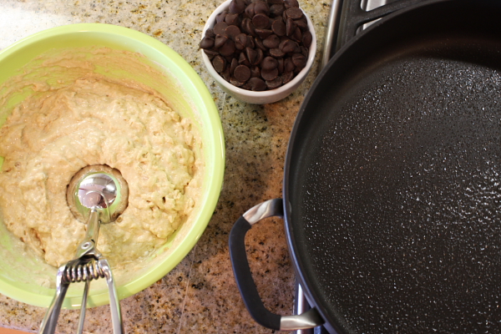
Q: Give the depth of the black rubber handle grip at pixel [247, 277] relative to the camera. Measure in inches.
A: The black rubber handle grip at pixel [247, 277] sits about 17.0 inches away.
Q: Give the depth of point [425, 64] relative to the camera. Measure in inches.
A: Point [425, 64] sits about 20.0 inches away.
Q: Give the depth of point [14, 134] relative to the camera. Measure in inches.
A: Point [14, 134] sits about 20.9 inches away.
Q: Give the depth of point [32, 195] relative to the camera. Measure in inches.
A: Point [32, 195] sits about 20.2 inches away.
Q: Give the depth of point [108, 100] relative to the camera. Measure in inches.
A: Point [108, 100] sits about 21.7 inches away.
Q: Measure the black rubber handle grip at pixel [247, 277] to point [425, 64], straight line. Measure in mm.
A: They're about 306 millimeters apart.
